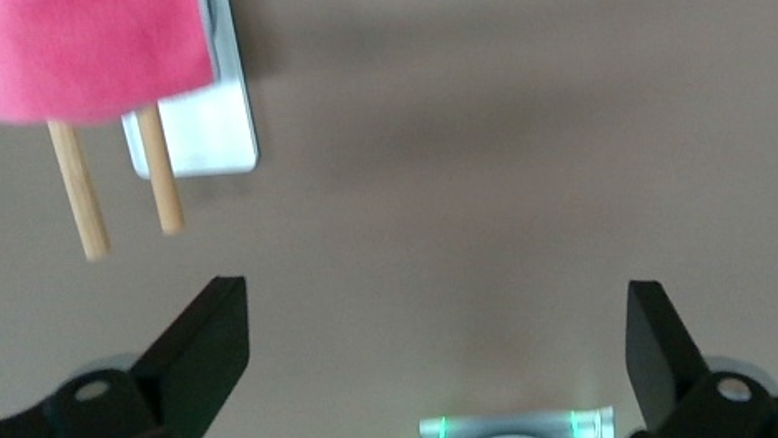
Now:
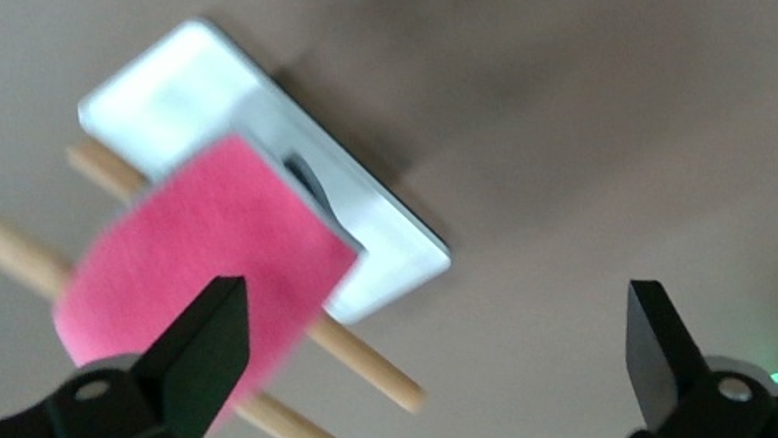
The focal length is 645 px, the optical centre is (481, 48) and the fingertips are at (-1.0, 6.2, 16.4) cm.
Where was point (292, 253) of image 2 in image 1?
[173, 48]
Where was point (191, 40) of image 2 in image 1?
out of view
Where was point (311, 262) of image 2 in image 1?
[181, 63]
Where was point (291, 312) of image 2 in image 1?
[147, 82]
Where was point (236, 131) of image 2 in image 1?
out of view
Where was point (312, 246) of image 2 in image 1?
[189, 53]
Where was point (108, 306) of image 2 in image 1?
out of view
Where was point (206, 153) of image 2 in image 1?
out of view
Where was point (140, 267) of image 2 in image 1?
out of view
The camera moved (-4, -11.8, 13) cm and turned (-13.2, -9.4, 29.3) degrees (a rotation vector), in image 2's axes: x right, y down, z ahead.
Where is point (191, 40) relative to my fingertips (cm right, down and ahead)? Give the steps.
Match in image 1: out of view, so can't triangulate
Depth by eye: about 37.2 cm
Right of the camera = (x - centre x) * depth / focal length = (191 - 481) * 37.2 / 645 = -16.7 cm
Down from the camera = (y - centre y) * depth / focal length = (40 - 48) * 37.2 / 645 = -0.5 cm
Offset = (right, down, depth) - fingertips = (-16.7, -0.5, 37.2) - (-1.0, 6.2, 16.4) = (-15.7, -6.7, 20.8) cm
Is that point where the fingertips would close? no
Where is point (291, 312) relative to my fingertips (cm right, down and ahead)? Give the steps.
Match in image 1: (147, 82)
Lens distortion: small
Without the rotation = (147, 82) rotated by (13.2, 9.4, -29.3) degrees = (289, 64)
Disparity in y = 64 - 312 = -248 px
Pixels from centre = 64 - 48 = 16 px
Depth = (focal length * move down - pixels from centre * move ahead) / disparity = (645 * (-11.8) - 16 * 13) / (-248) = (-7611 - 208) / (-248) = -7819 / (-248) = 31.5 cm
Right of the camera: about -9.4 cm
Down from the camera: about 13.0 cm
Offset = (right, down, depth) - fingertips = (-9.4, 13.0, 31.5) - (-1.0, 6.2, 16.4) = (-8.4, 6.8, 15.1) cm
Is that point where the fingertips would close? no
